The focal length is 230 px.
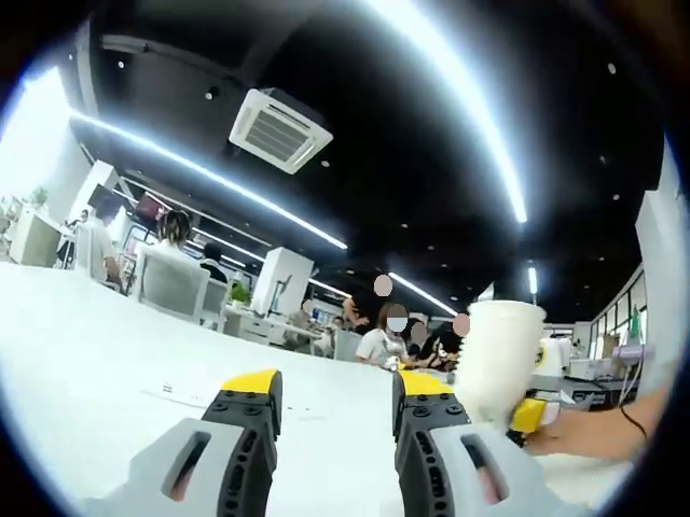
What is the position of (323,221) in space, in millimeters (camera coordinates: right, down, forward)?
(-305, -853, 3905)

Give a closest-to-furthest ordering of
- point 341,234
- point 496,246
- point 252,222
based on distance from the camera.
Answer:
1. point 496,246
2. point 341,234
3. point 252,222

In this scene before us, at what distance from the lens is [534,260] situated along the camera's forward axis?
2.843 meters

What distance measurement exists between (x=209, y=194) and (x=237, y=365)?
15.627 feet

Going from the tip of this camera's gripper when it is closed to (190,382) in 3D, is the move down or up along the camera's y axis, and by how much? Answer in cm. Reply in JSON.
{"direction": "down", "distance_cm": 12.5}

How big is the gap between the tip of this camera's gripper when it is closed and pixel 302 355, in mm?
902

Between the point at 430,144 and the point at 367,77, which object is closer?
the point at 367,77

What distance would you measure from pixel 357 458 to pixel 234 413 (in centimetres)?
24.0

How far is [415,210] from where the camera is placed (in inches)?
114.92

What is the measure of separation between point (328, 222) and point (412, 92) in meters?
2.707

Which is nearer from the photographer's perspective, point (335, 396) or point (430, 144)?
point (335, 396)

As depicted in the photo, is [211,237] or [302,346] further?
[211,237]

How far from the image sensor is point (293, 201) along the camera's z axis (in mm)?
3564

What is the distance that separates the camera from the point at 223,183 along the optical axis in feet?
10.830

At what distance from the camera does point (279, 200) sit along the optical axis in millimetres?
3631

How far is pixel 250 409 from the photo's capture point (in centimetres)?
6.8

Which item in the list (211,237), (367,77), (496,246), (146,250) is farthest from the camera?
(211,237)

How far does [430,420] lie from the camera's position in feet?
0.211

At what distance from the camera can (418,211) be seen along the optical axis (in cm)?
292.1

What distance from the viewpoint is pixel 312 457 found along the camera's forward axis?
194mm

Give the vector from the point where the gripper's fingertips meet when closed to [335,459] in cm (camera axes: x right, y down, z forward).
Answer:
(-0.4, 17.1, 7.6)

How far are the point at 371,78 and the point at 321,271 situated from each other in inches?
204.65

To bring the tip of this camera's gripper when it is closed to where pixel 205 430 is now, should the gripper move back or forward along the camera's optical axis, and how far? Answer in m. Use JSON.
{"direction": "back", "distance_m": 0.073}

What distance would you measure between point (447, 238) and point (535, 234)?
143.3cm

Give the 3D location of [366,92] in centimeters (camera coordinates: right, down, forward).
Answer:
(21.1, -153.5, 151.6)

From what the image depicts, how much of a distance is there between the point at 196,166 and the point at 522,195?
4676 millimetres

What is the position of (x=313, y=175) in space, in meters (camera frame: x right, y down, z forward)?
(-0.373, -1.256, 2.812)
